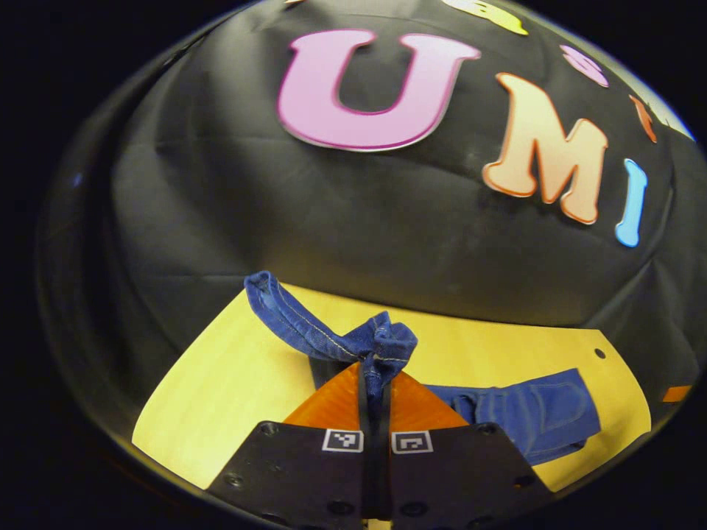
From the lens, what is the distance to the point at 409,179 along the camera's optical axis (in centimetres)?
35.1

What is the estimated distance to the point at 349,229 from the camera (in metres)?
0.422

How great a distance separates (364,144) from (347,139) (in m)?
0.030

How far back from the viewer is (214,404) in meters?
0.226

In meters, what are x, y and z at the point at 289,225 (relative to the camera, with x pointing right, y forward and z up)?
(-0.125, 0.435, 0.085)

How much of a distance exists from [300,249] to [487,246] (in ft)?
1.190

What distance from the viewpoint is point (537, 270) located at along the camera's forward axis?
1.285 ft

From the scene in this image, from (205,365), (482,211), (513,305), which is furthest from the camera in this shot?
(513,305)

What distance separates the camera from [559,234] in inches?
13.26

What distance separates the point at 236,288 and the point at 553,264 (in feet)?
2.404

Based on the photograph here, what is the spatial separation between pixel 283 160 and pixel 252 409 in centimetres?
44.2

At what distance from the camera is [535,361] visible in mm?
358

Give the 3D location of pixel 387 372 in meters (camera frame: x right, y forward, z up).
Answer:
(0.018, 0.120, -0.070)

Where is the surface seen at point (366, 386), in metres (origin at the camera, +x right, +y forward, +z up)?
(0.005, 0.107, -0.072)

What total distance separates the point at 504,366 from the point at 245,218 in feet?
2.023

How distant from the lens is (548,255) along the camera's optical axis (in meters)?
0.367

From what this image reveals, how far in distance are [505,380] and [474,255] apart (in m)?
0.283

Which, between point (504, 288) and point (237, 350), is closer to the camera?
point (237, 350)

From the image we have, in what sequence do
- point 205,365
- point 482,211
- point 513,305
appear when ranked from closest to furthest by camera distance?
point 205,365 < point 482,211 < point 513,305

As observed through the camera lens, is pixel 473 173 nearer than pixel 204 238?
Yes

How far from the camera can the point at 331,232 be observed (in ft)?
1.418

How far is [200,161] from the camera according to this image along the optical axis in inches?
14.63

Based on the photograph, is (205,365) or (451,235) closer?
(205,365)
